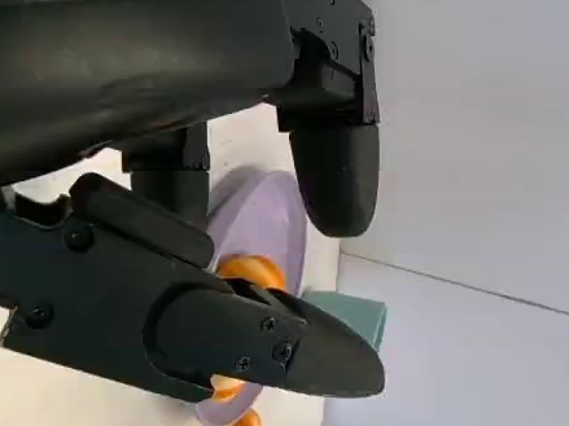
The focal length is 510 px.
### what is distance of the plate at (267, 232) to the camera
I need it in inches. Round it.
It's about 17 in away.

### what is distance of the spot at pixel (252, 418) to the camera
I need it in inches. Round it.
It's about 18 in away.

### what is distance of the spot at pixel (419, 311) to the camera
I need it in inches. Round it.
It's about 28 in away.

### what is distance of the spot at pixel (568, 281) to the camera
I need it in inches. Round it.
It's about 23 in away.

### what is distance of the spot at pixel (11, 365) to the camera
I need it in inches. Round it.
It's about 8 in away.

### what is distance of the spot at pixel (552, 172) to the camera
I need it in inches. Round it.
It's about 22 in away.

